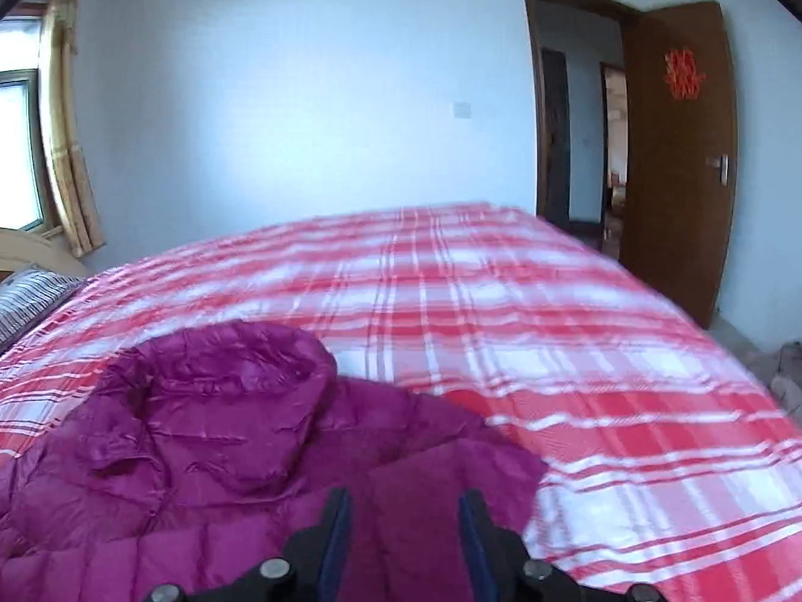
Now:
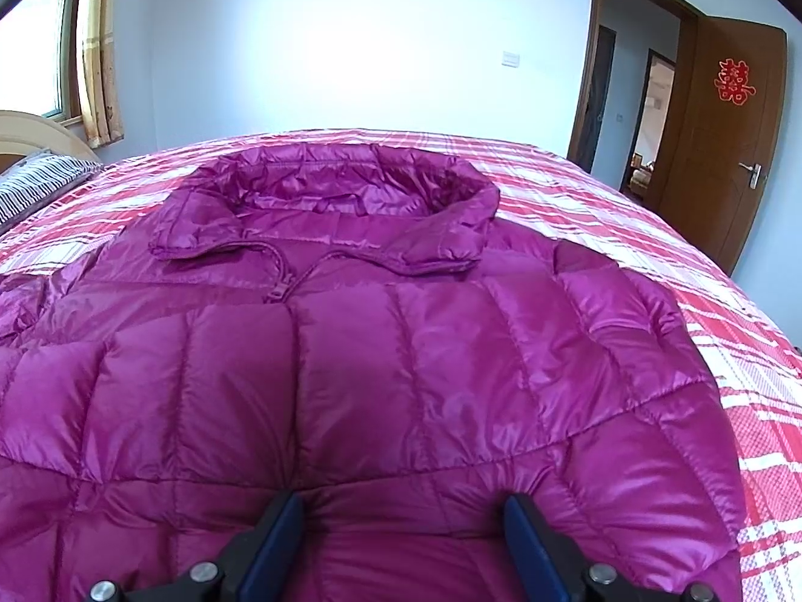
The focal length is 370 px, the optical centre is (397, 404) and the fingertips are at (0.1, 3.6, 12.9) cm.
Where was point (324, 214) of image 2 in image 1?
[209, 398]
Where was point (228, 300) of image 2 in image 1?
[120, 520]
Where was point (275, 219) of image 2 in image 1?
[171, 409]
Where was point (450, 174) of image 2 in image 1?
[295, 351]
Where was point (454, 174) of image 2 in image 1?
[297, 351]
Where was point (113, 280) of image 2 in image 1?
[58, 474]
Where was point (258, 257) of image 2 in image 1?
[147, 467]
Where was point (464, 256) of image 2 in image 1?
[274, 473]
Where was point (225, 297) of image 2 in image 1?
[122, 513]
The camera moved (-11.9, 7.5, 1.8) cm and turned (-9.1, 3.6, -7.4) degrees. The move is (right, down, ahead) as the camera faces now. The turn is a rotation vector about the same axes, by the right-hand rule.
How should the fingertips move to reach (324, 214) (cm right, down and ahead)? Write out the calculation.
In image 1: (209, 398)
Lens distortion: too large to triangulate
Depth by eye: about 25.5 cm
Right of the camera: about -5.7 cm
Down from the camera: about -14.7 cm
From the fingertips = (right, down, depth) - fingertips = (-5.7, -14.7, 25.5) - (0.1, 3.6, 12.9) = (-5.8, -18.3, 12.6) cm
Between the fingers? no
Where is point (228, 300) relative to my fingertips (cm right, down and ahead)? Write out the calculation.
In image 1: (120, 520)
Lens distortion: too large to triangulate
Depth by eye: about 17.2 cm
Right of the camera: about -8.8 cm
Down from the camera: about -5.4 cm
From the fingertips = (right, down, depth) - fingertips = (-8.8, -5.4, 17.2) - (0.1, 3.6, 12.9) = (-8.9, -9.0, 4.3) cm
Between the fingers? no
